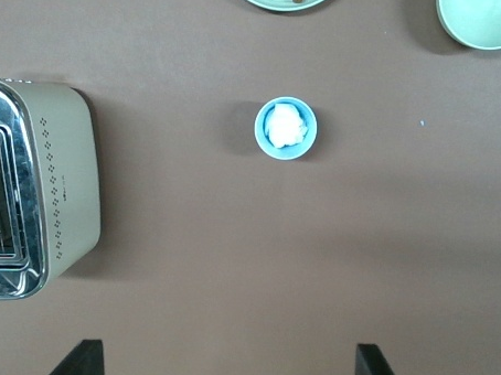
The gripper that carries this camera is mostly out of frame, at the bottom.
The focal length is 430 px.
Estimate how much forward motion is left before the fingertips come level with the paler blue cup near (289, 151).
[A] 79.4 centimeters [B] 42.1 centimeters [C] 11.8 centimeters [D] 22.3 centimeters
B
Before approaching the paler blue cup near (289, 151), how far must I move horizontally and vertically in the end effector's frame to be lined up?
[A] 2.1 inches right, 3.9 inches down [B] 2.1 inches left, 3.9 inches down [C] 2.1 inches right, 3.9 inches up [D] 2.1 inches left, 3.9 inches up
C
